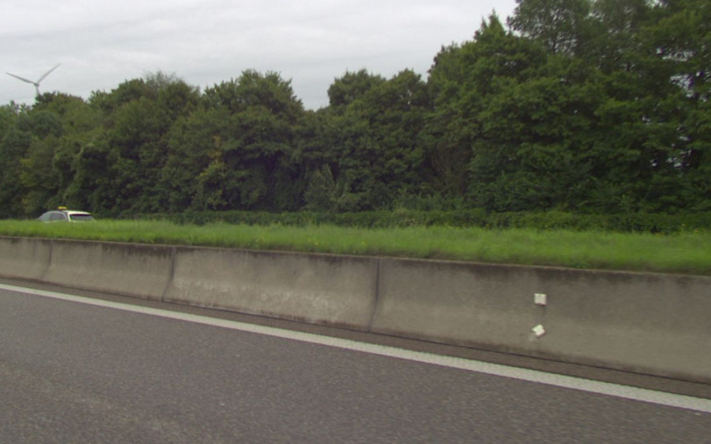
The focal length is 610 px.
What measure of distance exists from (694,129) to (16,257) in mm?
30532

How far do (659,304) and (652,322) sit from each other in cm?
16

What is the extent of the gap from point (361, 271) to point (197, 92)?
58.6 meters

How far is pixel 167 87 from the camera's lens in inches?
2835

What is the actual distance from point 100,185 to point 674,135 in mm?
47958

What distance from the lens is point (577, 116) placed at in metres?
36.0

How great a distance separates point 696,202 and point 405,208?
15379mm

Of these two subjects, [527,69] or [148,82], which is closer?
[527,69]

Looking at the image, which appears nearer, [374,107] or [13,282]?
[13,282]

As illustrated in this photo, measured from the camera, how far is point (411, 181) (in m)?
43.3

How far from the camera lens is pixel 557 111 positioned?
1400 inches

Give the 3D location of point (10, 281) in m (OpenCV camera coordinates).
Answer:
(-6.67, 1.15, 11.10)

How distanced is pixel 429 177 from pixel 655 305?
39.7 meters

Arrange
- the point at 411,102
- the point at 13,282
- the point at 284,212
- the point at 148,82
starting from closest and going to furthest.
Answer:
the point at 13,282 < the point at 411,102 < the point at 284,212 < the point at 148,82

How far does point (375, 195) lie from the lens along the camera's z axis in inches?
1703

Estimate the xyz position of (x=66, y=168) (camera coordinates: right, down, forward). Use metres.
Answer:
(-31.48, -5.65, 63.06)

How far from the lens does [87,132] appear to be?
69.9m

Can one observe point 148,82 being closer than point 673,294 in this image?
No

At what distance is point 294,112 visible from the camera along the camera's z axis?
55734mm

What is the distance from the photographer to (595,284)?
19.5 ft

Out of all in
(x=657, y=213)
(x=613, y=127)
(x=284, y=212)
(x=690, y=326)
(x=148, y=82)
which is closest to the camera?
(x=690, y=326)

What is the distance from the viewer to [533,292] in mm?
6192

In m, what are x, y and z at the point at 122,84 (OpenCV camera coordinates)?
(-28.64, -16.49, 71.96)
